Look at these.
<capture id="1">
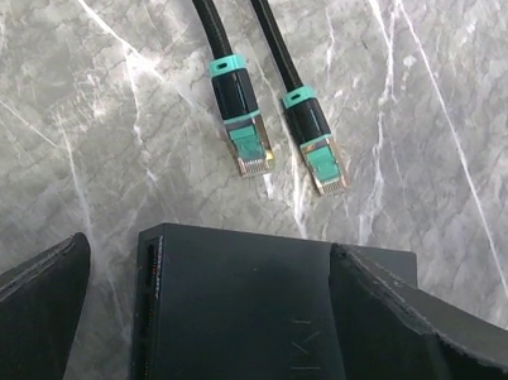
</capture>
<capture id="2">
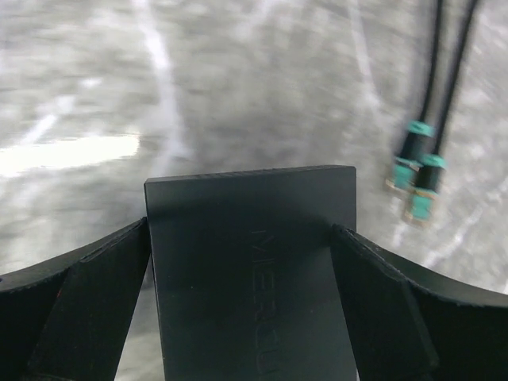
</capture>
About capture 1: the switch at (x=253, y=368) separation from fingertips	3.6 centimeters
